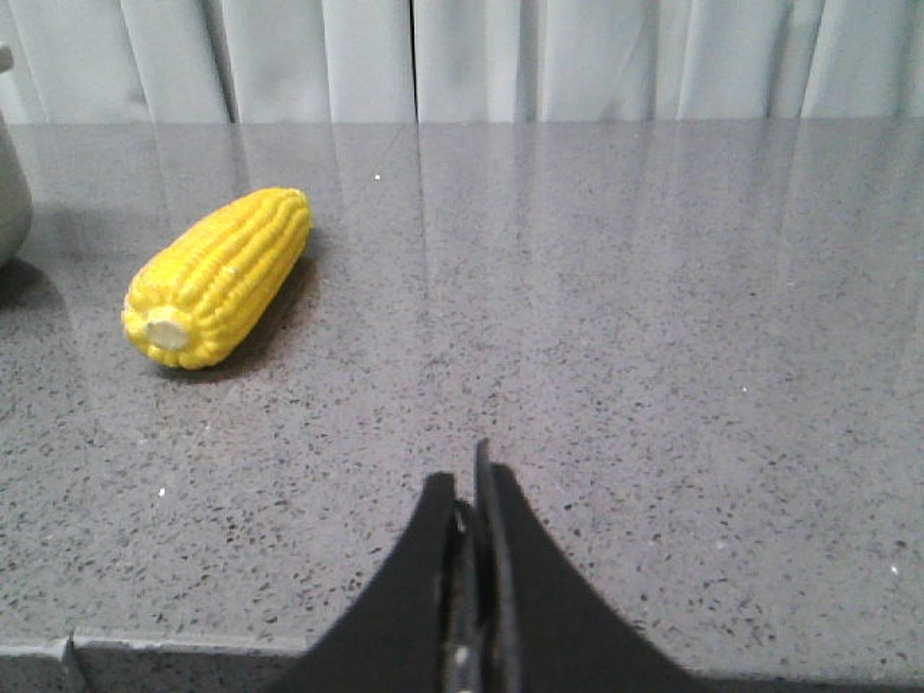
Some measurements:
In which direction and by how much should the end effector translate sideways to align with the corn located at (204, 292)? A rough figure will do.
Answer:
left 11 cm
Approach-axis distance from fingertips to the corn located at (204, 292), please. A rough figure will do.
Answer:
approx. 18 cm
